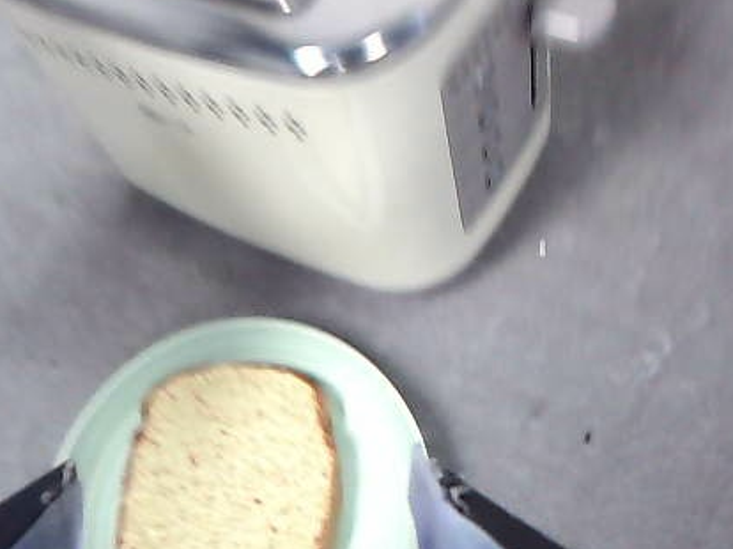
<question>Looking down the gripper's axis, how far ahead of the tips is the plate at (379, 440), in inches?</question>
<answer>approx. 8.9 in</answer>
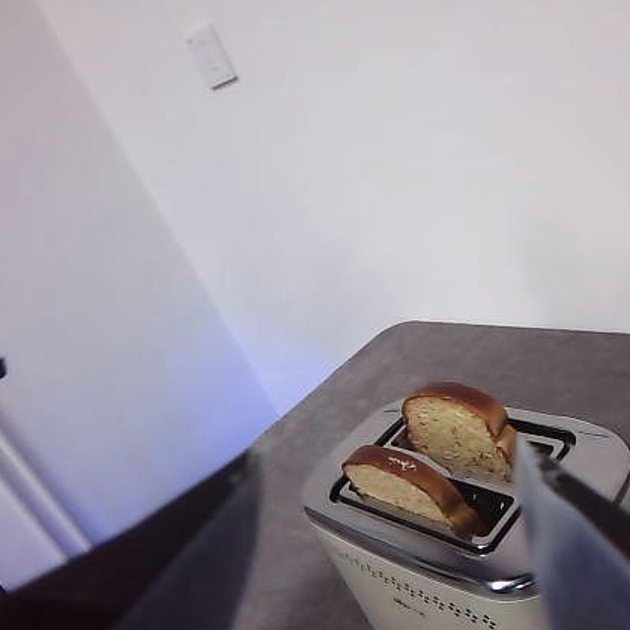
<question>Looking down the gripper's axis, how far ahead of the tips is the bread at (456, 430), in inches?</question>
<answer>approx. 13.3 in</answer>
